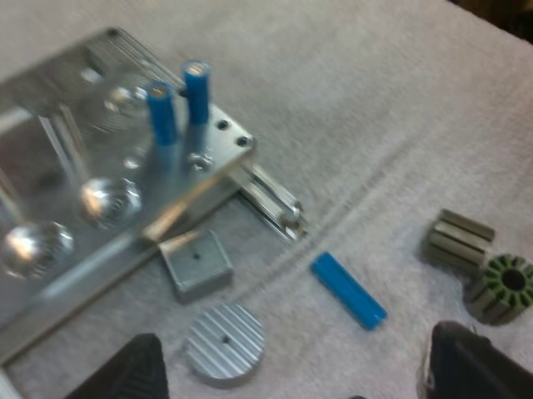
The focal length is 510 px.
Q1. How wide is the upright cylinder, so I know how far to open the claw?
A1. Somewhere near 1.6 cm.

Q2. Please give distance of the upright cylinder seen at column 163, row 112 from the fixture seen at column 83, row 191.
A2. Close to 7.6 cm.

Q3. Find the depth of the fixture.
A3. 34.7 cm or so.

